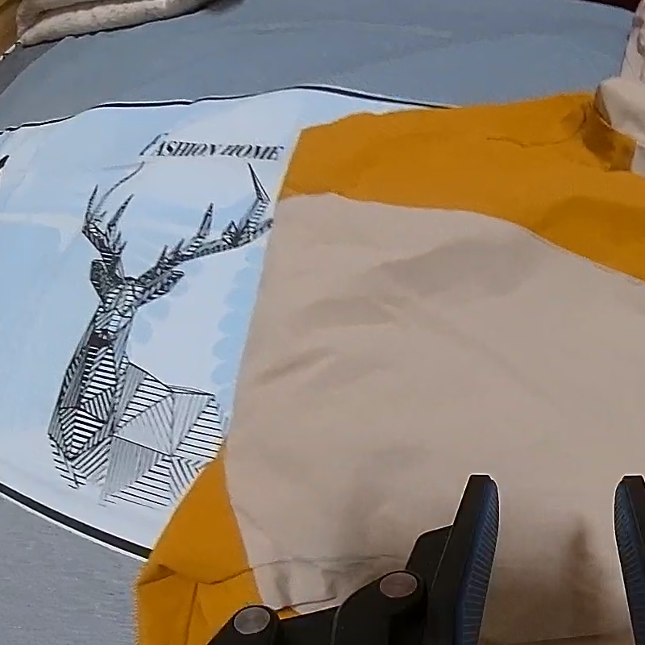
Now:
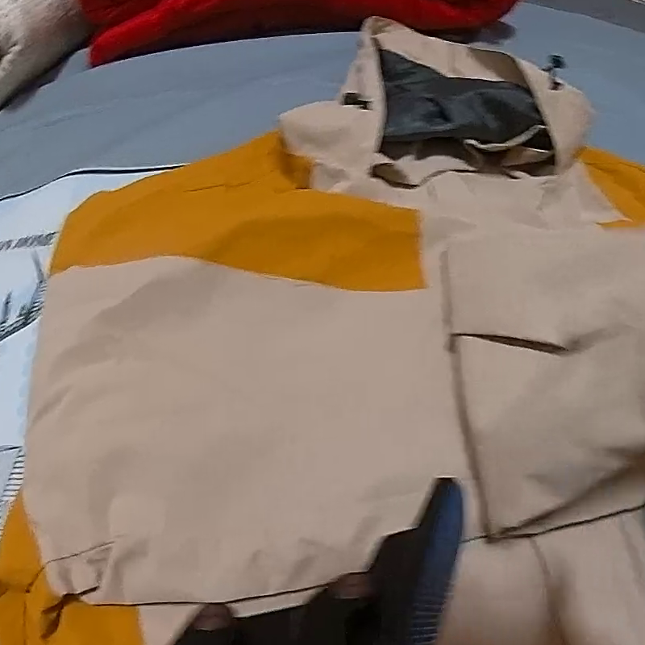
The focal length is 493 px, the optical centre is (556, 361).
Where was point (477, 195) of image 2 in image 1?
out of view
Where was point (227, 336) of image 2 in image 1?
[550, 326]
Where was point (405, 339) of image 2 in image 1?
out of view
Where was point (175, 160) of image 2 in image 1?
[441, 100]
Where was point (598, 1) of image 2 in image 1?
out of view
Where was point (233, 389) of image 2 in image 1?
[557, 392]
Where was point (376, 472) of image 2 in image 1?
out of view
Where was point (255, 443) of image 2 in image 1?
[581, 462]
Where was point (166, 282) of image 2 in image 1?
[472, 243]
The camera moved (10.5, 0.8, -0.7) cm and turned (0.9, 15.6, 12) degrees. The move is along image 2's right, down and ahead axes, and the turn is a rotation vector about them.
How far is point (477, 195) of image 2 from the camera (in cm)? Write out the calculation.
Match in image 1: out of view, so can't triangulate
Estimated depth ≈ 33.6 cm
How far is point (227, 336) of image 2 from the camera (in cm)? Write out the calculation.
Match in image 1: (550, 326)
Lens distortion: too large to triangulate
Estimated depth ≈ 20.9 cm
